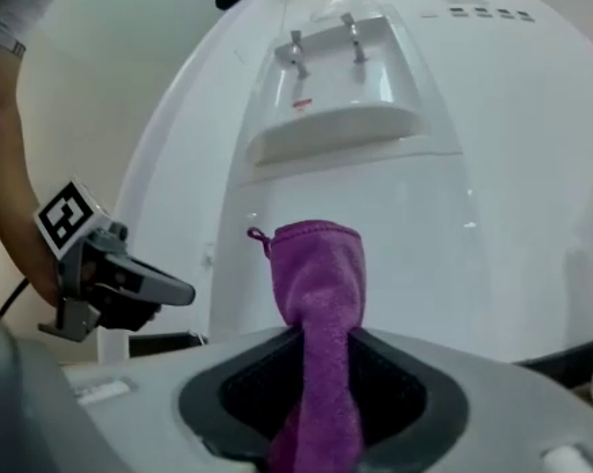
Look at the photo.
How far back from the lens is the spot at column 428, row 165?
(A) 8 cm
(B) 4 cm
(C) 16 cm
(C)
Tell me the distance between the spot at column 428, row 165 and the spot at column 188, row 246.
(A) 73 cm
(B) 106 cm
(A)
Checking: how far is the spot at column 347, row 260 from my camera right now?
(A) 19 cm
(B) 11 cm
(B)
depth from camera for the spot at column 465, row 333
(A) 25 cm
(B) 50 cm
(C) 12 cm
(C)
